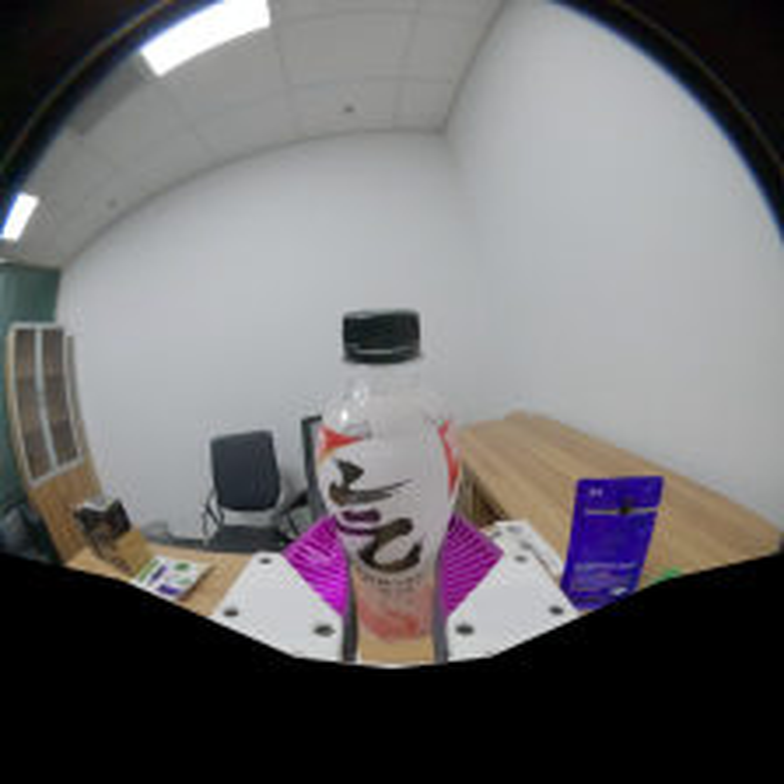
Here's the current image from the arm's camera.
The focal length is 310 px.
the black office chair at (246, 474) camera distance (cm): 132.8
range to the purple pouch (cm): 26.6
